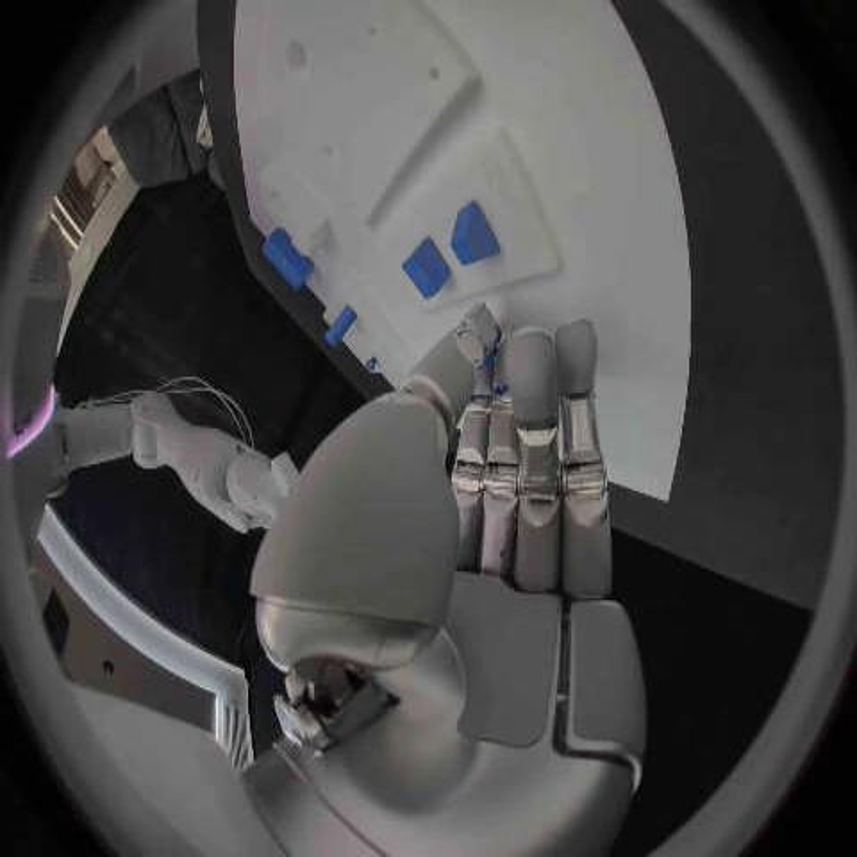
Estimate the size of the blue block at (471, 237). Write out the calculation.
Actual size ~ 1.9 cm
Edge pixels: (459, 212), (483, 260)
Apparent size = sqrt((483 - 459)**2 + (260 - 212)**2) = 54 px
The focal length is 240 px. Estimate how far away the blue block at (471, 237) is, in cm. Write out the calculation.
Distance = focal length * actual size / apparent size = 240 * 1.9 / 54 = 8.4 cm
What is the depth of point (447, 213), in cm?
9.4
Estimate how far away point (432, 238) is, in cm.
11.0
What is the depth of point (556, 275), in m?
0.092
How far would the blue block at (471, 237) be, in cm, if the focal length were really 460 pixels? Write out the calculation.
Distance = focal length * actual size / apparent size = 460 * 1.9 / 54 = 16.2 cm
